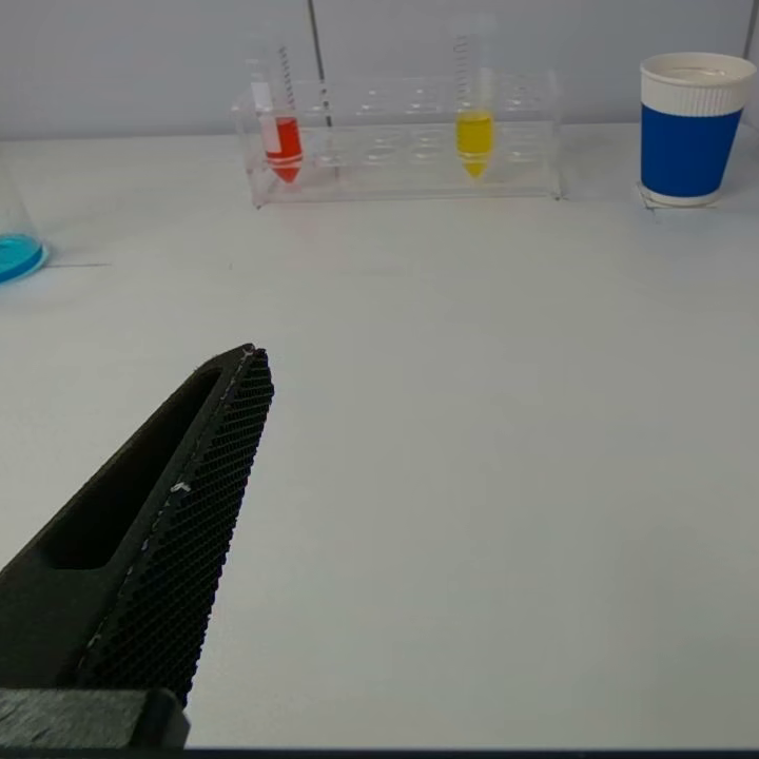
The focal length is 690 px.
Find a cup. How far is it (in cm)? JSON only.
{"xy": [693, 91], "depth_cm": 44.3}
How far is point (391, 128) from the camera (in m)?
0.656
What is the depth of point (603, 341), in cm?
37.3
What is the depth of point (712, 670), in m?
0.222
